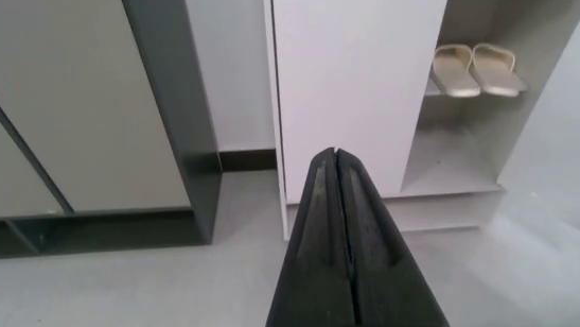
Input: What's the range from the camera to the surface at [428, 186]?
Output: Maybe 70.1 centimetres.
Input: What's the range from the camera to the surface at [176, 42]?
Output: Maybe 62.7 centimetres.
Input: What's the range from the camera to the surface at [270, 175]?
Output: Maybe 93.8 centimetres.
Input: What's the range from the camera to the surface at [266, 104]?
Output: Maybe 83.7 centimetres.
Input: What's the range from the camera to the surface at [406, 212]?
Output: Maybe 74.9 centimetres.
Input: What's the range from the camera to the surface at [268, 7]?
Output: Maybe 45.8 centimetres.
